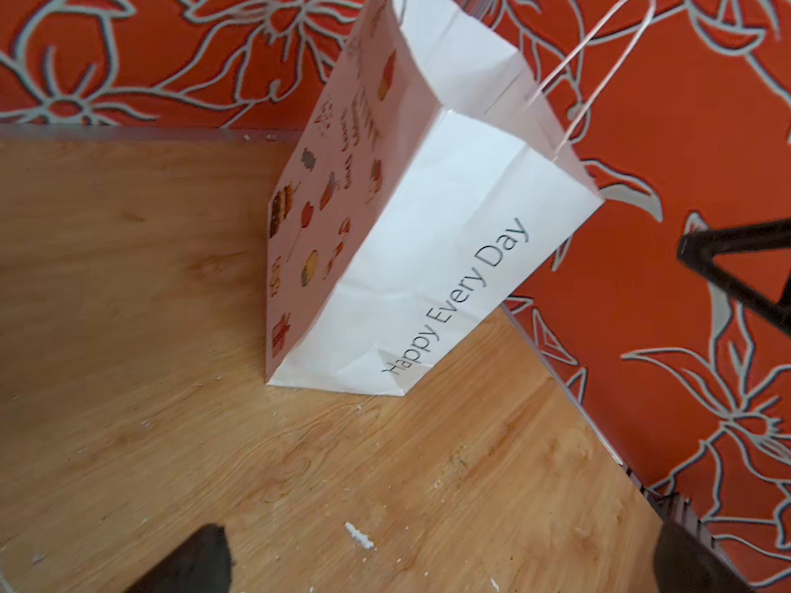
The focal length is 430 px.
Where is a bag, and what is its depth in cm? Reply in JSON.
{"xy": [433, 190], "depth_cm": 25.4}
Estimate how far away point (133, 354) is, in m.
0.318
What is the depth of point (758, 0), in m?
0.471
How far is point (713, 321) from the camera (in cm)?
58.0
